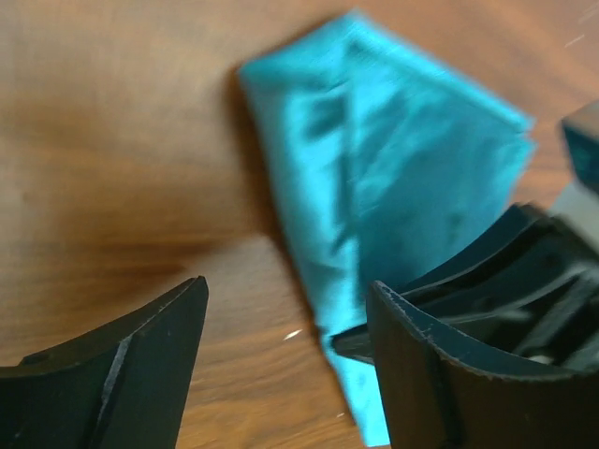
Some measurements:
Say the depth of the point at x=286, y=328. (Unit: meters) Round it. 0.20 meters
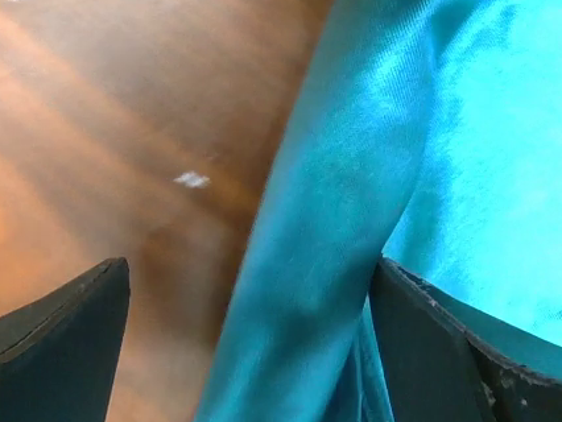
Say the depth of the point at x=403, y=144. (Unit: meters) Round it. 0.14 meters
